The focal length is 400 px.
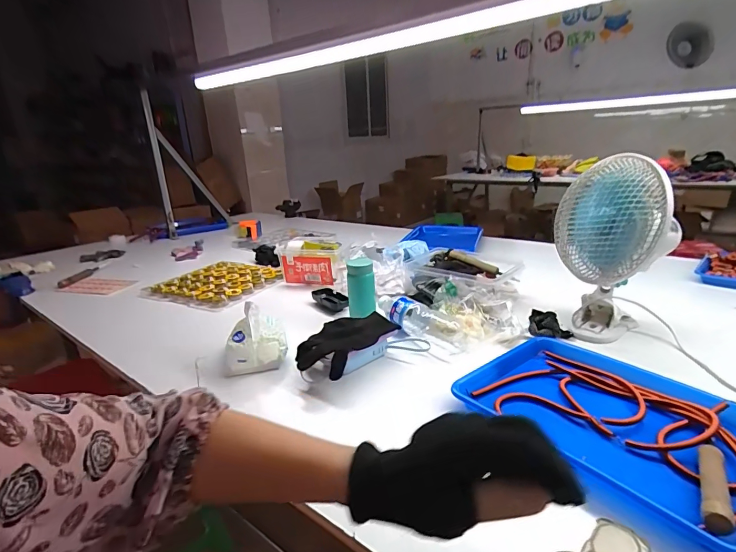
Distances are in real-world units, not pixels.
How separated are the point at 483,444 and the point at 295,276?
2.968 feet

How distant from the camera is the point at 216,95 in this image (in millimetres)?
2251

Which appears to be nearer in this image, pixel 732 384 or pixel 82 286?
pixel 732 384

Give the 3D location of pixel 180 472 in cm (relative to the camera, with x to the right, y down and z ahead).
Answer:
(-14.0, 14.7, 30.0)

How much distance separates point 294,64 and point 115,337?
907 millimetres

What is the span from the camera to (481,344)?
0.735 metres

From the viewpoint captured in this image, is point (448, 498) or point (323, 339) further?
point (323, 339)

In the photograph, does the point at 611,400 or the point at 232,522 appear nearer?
the point at 611,400

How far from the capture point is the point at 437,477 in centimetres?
25.7

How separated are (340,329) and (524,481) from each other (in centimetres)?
46.4

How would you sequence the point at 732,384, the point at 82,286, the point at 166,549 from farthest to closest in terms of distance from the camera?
the point at 82,286 > the point at 166,549 > the point at 732,384

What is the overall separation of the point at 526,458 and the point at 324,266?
0.864m

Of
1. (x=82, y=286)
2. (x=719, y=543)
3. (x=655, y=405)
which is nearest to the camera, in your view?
(x=719, y=543)

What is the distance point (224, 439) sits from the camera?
312 millimetres

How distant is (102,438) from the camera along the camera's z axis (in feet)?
0.840

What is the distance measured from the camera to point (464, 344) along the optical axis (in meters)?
0.707

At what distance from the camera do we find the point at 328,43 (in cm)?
103.6

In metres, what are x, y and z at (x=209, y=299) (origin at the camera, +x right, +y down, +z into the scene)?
(-0.388, 0.057, 0.983)

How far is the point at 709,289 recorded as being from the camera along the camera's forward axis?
95.1 centimetres

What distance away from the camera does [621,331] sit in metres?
0.756

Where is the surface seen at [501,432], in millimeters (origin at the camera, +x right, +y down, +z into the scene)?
(83, 97, 250)

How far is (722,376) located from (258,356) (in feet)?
2.393

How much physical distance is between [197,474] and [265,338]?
1.298 ft
